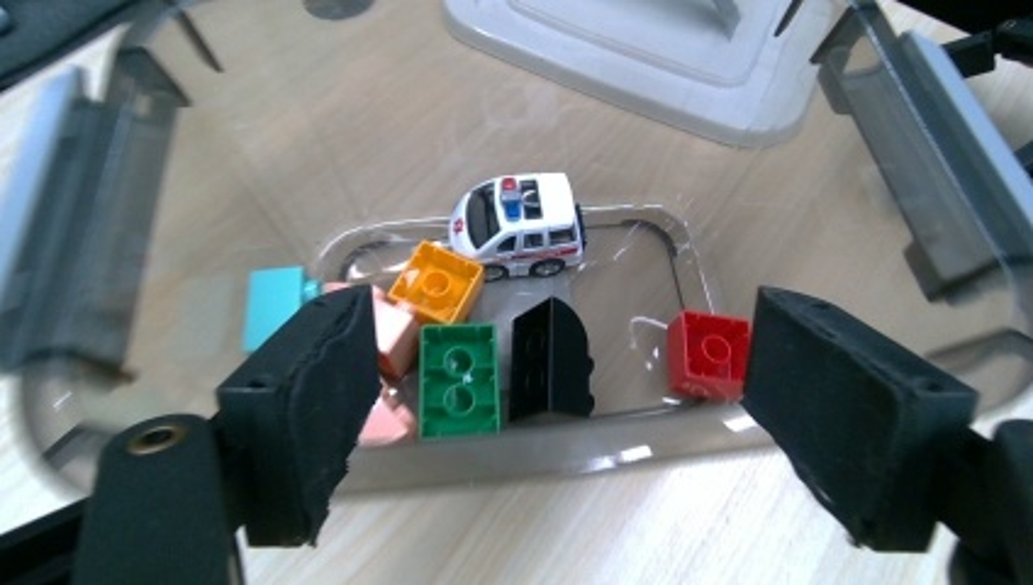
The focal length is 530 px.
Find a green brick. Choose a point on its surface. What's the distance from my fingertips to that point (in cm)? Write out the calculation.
Where the fingertips would meet: pixel (561, 328), depth ≈ 11.4 cm
Green brick: pixel (459, 379), depth ≈ 21.7 cm
Forward = object depth - fingertip depth = 21.7 - 11.4 = 10.3 cm
Right of the fingertips ≈ -3.3 cm
Down from the fingertips ≈ 2.8 cm
Distance = √(forward² + right² + down²) = √(10.3² + (-3.3)² + 2.8²) = 11.2 cm
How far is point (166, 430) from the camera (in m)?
0.067
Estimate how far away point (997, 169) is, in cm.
14.3
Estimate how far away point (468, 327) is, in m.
0.223
